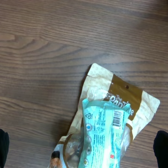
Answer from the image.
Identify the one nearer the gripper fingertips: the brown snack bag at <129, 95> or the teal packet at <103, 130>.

the teal packet

